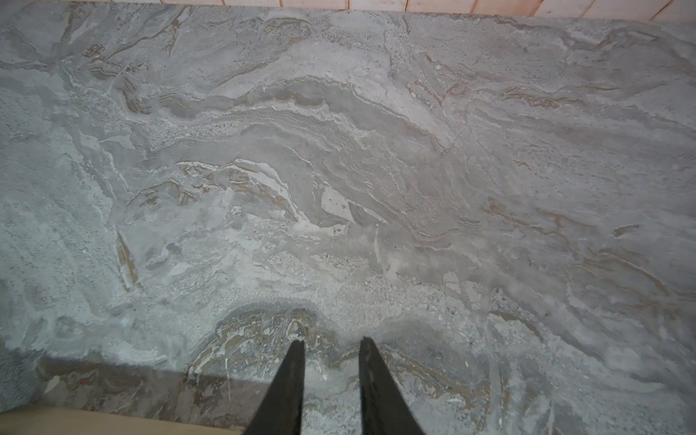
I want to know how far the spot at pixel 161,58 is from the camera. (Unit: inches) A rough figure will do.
11
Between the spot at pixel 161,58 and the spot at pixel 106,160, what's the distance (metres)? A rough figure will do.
0.12
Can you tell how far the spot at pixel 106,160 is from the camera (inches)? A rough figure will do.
9
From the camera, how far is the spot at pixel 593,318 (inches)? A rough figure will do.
7
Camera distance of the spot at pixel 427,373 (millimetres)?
179
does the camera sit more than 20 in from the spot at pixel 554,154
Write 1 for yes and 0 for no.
0
